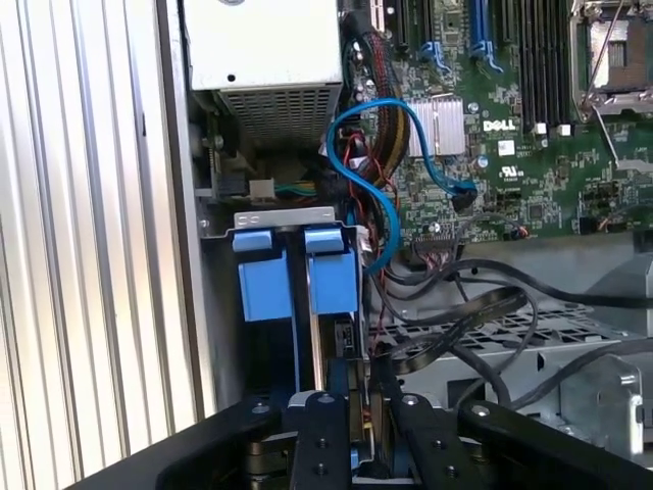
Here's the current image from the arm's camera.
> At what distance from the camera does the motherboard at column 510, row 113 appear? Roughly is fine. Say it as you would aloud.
three hundred twenty millimetres
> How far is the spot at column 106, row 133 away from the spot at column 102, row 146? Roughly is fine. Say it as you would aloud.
eleven millimetres
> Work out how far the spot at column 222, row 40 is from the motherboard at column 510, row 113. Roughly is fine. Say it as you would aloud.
two hundred forty-seven millimetres
